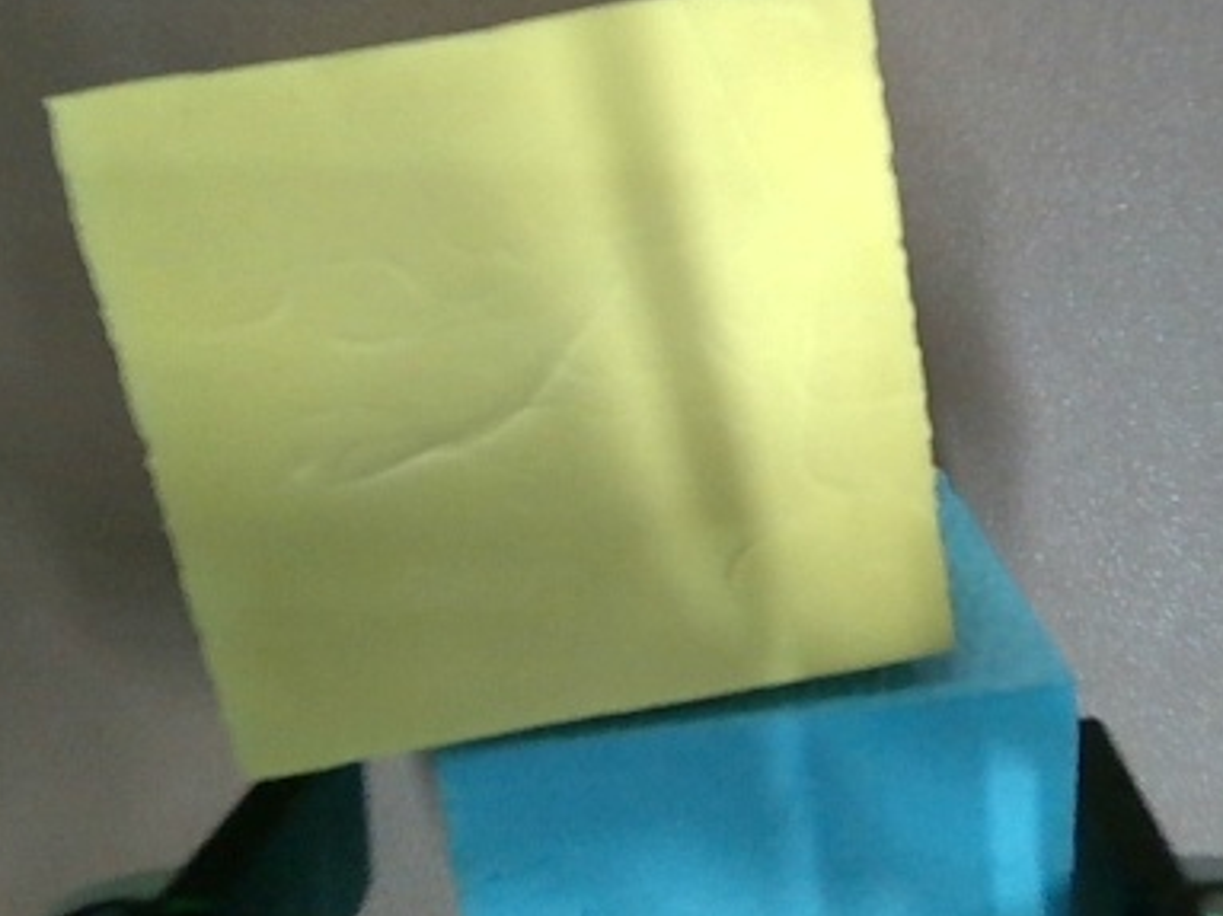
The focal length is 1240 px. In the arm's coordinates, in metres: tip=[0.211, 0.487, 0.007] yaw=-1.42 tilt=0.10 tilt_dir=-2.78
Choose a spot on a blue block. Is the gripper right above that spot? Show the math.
Blue block: at (819, 866)
Spot straight below the gripper: (705, 745)
Offset right in the picture ≈ 0.012 m
Offset up in the picture ≈ 0.015 m (measured in the arm's xy plane; from this camera angle, the point appears below the landing spot)
Picture right, in the arm's axes = (cos(yaw), sin(yaw)) = (cos(-1.42), sin(-1.42)) = (0.150, -0.989)
Picture up, in the arm's axes = (-sin(yaw), cos(yaw)) = (0.989, 0.150)
Move = offset right × picture right + offset up × picture up = 0.012 × (0.150, -0.989) + 0.015 × (0.989, 0.150) = (0.017, -0.010) m
Goal = tip + move = (0.211, 0.487) + (0.017, -0.010) = (0.228, 0.477) m
Distance to move = √(0.017² + (-0.010)²) = 0.01972 m
Lined up (within 0.02 m)? 0.01972 < 0.02, so yes
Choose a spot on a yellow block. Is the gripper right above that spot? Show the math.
Yellow block: at (512, 330)
Spot straight below the gripper: (705, 745)
Offset right in the picture ≈ -0.012 m
Offset up in the picture ≈ 0.070 m
Picture right, in the arm's axes = (cos(yaw), sin(yaw)) = (cos(-1.42), sin(-1.42)) = (0.150, -0.989)
Picture up, in the arm's axes = (-sin(yaw), cos(yaw)) = (0.989, 0.150)
Move = offset right × picture right + offset up × picture up = -0.012 × (0.150, -0.989) + 0.070 × (0.989, 0.150) = (0.067, 0.022) m
Goal = tip + move = (0.211, 0.487) + (0.067, 0.022) = (0.278, 0.509) m
Distance to move = √(0.067² + 0.022²) = 0.071 m
Lined up (within 0.02 m)? 0.071 ≥ 0.02, so no
